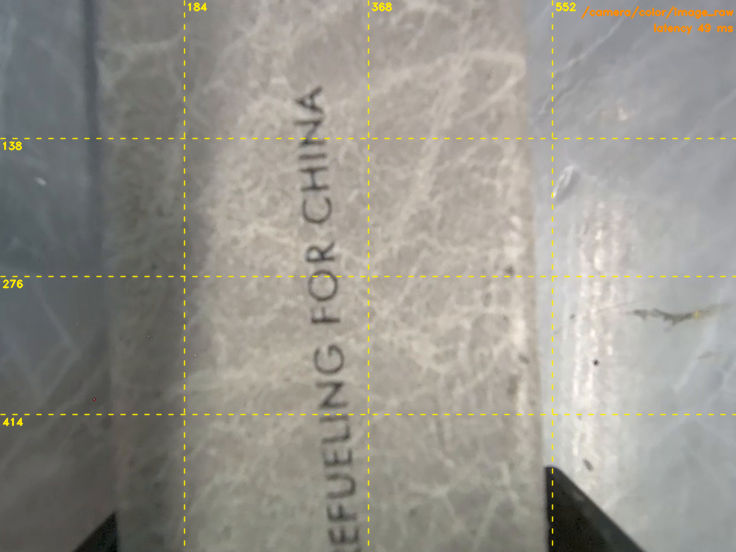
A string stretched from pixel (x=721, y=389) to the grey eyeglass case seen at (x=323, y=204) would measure 101 mm.
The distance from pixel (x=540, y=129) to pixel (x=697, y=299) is 51 mm.
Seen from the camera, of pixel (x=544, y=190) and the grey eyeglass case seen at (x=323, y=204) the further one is pixel (x=544, y=190).
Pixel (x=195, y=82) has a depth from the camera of 61 mm.
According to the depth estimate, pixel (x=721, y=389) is 101 mm from the camera.
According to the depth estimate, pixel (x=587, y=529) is 68 mm from the camera.
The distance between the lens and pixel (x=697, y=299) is 99 mm.
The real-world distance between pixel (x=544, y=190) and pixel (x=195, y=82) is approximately 75 mm.
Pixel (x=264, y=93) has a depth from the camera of 62 mm.
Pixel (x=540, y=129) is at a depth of 96 mm.
